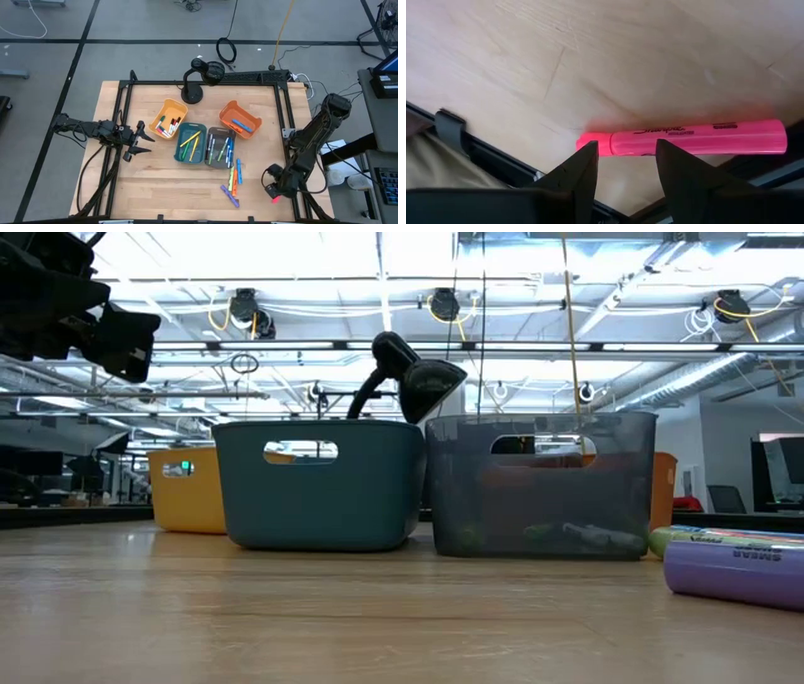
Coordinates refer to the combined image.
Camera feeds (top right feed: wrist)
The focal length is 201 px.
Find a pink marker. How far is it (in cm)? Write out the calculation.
Location: (686, 140)
Edges: (576, 140), (786, 136)
Size in the image = √((786 - 576)² + (140 - 136)²) = 210 px
Real size ≈ 12.9 cm
Distance from the camera = focal length × real size / size in the image = 201 × 12.9 / 210 = 12.3 cm
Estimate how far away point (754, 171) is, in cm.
12.8
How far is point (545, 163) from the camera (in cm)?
22.7
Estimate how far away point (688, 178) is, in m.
0.070
